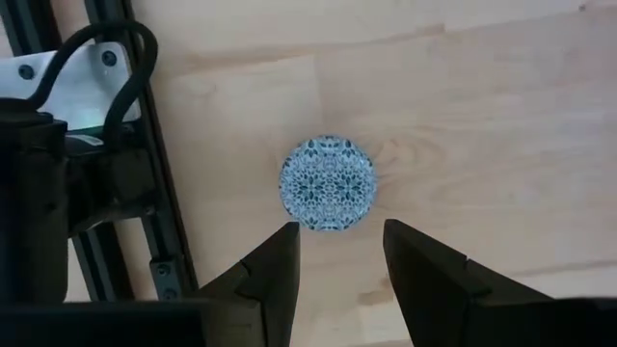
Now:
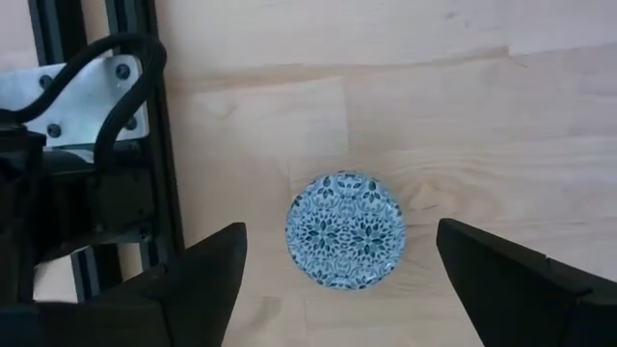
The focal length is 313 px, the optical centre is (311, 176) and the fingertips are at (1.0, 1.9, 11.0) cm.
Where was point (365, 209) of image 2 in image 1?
[344, 163]
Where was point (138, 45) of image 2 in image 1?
[120, 32]
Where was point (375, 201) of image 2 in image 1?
[351, 156]
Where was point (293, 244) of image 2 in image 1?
[287, 198]
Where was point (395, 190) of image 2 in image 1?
[364, 147]
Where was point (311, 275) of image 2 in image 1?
[304, 222]
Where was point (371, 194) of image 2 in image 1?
[348, 150]
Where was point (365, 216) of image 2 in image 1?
[345, 169]
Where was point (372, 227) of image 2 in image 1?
[351, 177]
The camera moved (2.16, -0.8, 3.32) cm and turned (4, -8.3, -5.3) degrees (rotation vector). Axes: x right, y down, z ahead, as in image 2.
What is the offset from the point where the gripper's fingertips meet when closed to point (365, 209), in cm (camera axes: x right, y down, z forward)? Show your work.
In image 1: (344, 163)
Lens distortion: small
Corrected for the turn = (344, 163) rotated by (-4, 8.3, 5.3) degrees = (391, 190)
Shift in x = 391 - 365 = 26 px
Pixels from centre = 391 - 311 = 80 px
Depth = (focal length * move right - pixels from centre * move ahead) / shift = (313 * 2.16 - 80 * 3.32) / 26 = (676.08 - 265.6) / 26 = 410.48 / 26 = 15.8 cm
Right of the camera = (x - centre x) * depth / focal length = (365 - 311) * 15.8 / 313 = 2.7 cm
Down from the camera = (y - centre y) * depth / focal length = (209 - 176) * 15.8 / 313 = 1.7 cm
Offset = (right, down, depth) - fingertips = (2.7, 1.7, 15.8) - (1.0, 1.9, 11.0) = (1.7, -0.2, 4.8) cm
Between the fingers? no
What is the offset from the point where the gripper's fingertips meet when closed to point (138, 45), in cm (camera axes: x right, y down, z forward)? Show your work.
In image 1: (120, 32)
Lens distortion: small
Corrected for the turn = (120, 32) rotated by (-4, 8.3, 5.3) degrees = (193, 53)
Shift in x = 193 - 138 = 55 px
Pixels from centre = 193 - 311 = -118 px
Depth = (focal length * move right - pixels from centre * move ahead) / shift = (313 * 2.16 - (-118) * 3.32) / 55 = (676.08 - (-391.76)) / 55 = 1067.84 / 55 = 19.4 cm
Right of the camera: about -10.8 cm
Down from the camera: about -8.3 cm
Offset = (right, down, depth) - fingertips = (-10.8, -8.3, 19.4) - (1.0, 1.9, 11.0) = (-11.8, -10.2, 8.4) cm
Between the fingers? no
